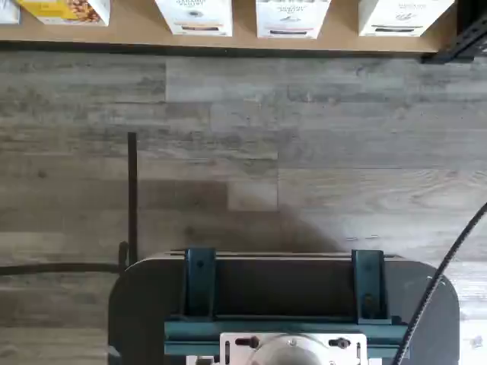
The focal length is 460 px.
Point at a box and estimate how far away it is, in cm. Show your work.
Location: (405, 18)
Edges: (359, 18), (437, 18)
Apparent size = 437 - 359 = 78 px
True size: about 13.9 cm
Depth = focal length * true size / apparent size = 460 * 13.9 / 78 = 82.0 cm
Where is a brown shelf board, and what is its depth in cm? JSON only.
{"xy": [138, 23], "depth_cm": 93.0}
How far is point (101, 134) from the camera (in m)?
1.01
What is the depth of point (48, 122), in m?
1.01
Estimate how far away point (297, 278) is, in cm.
62.9
